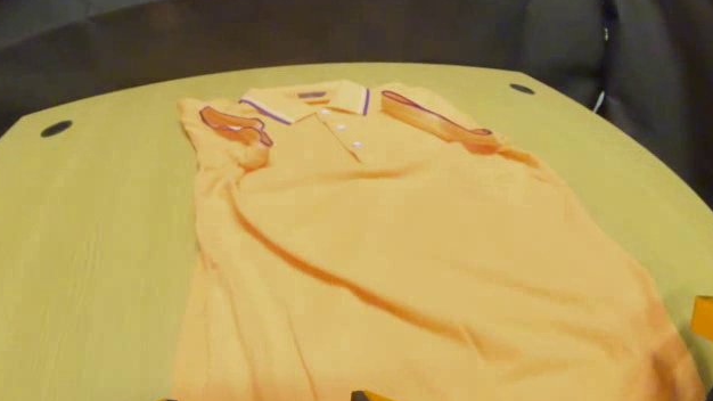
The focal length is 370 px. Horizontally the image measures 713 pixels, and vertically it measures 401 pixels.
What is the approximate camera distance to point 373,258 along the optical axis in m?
0.252

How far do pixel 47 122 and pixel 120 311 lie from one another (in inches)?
21.93

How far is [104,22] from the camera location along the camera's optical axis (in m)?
0.502

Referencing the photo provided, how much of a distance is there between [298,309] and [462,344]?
0.350 feet

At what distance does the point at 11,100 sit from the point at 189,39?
0.440 m

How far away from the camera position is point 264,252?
24.9 cm

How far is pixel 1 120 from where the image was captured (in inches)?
20.37

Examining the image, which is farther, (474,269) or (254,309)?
(474,269)

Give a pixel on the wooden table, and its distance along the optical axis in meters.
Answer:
(32, 278), 0.201 meters

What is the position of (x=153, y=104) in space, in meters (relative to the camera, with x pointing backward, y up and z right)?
(-0.512, 0.192, -0.319)

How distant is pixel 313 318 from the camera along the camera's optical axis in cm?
20.8

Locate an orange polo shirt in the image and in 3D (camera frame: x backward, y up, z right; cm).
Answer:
[407,278], at (-23.9, -5.8, 3.6)

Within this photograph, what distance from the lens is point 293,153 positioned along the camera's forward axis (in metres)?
0.372

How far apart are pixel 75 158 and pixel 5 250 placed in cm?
18.5

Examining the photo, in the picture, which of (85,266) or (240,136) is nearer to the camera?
(85,266)

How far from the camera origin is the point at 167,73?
62.4cm

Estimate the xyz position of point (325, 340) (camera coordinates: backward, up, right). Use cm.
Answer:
(-19.6, -9.1, -1.5)

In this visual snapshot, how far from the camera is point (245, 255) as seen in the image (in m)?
0.243
